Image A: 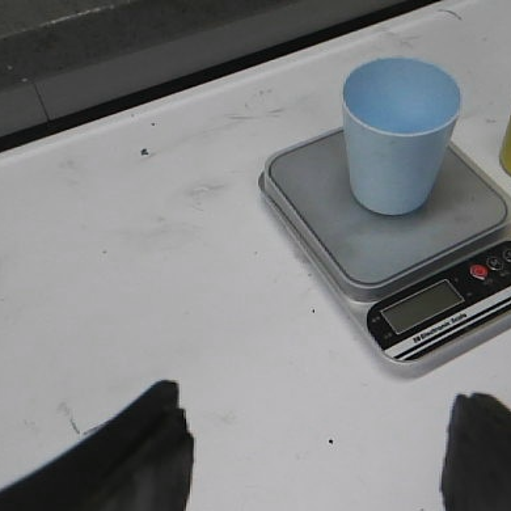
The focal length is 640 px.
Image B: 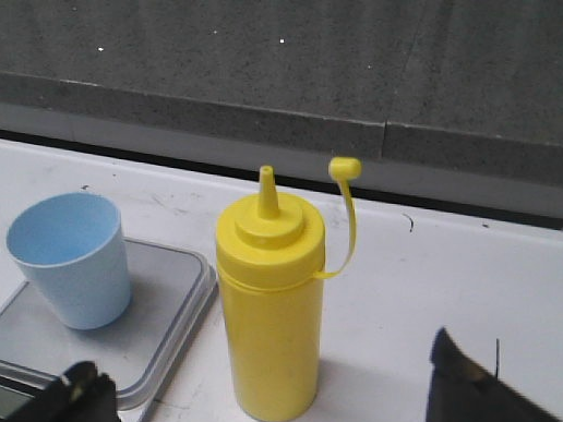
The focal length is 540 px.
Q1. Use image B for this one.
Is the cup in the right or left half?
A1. left

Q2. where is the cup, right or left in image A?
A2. right

